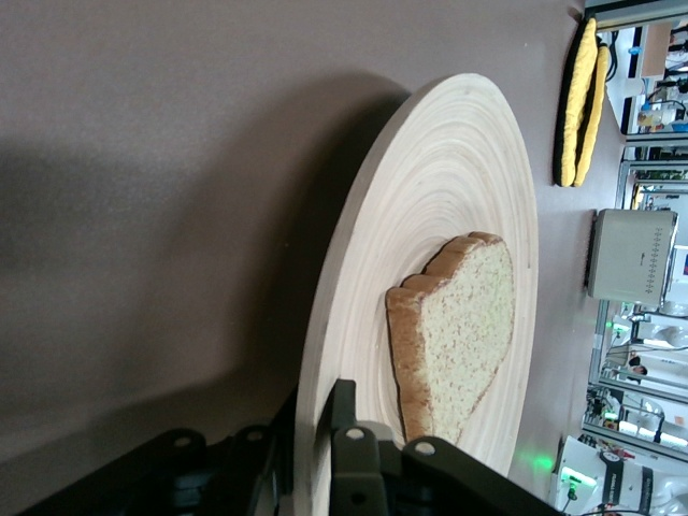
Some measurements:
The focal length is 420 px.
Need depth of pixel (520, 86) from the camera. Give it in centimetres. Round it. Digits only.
42
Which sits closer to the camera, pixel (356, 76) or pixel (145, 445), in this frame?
pixel (145, 445)
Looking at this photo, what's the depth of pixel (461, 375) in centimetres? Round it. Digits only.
26
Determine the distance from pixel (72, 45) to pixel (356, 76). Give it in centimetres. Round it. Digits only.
13
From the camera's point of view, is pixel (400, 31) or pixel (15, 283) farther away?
pixel (400, 31)
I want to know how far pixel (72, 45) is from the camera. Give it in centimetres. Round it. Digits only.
10
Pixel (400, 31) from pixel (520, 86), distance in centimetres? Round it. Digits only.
25
